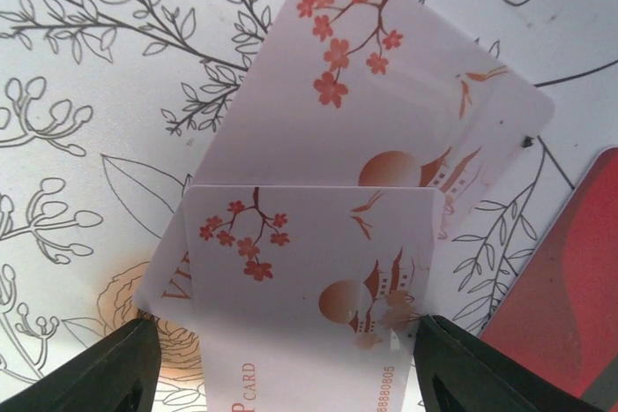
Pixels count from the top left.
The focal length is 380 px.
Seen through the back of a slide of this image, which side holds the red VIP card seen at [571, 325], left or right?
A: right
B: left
B
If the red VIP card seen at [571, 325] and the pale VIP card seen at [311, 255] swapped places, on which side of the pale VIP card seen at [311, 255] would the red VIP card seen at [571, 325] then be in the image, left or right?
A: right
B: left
B
